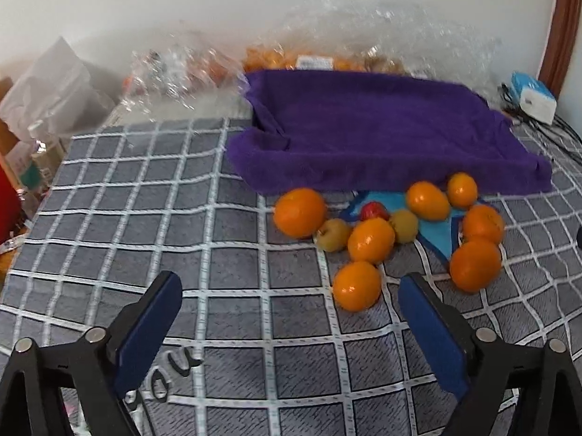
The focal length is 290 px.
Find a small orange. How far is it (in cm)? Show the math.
Pixel: (371, 239)
Edge pixels: (349, 237), (394, 242)
Apparent size = √((394 − 349)² + (242 − 237)²) = 45 px
True size ≈ 3.2 cm
Distance from the camera = focal length × true size ÷ apparent size = 290 × 3.2 ÷ 45 = 20.6 cm
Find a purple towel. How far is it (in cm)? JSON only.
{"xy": [327, 131], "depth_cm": 31.8}
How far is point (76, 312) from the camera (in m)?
0.15
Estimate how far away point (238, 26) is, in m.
0.47
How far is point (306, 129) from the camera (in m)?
0.32
